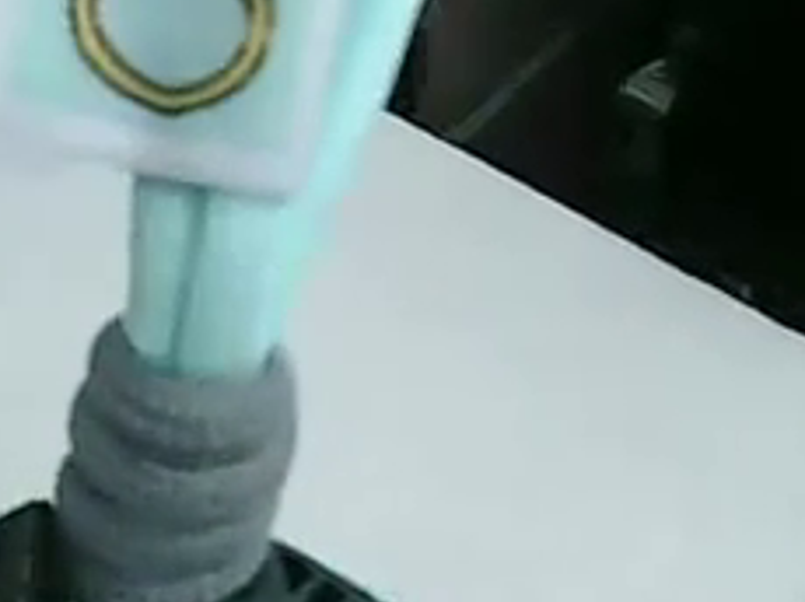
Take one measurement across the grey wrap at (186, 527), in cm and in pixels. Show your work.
Real size ≈ 1.7 cm
Endpoints: (57, 500), (266, 544)
Size in the image = sqrt((266 - 57)^2 + (544 - 500)^2) = 214 px
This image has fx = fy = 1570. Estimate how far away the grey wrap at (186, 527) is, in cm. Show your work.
Distance = focal length * real size / size in the image = 1570 * 1.7 / 214 = 12.5 cm
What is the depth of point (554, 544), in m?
0.447
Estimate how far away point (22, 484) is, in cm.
44.6
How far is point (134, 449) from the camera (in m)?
0.123
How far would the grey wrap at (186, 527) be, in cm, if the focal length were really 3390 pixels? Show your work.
Distance = focal length * real size / size in the image = 3390 * 1.7 / 214 = 26.9 cm
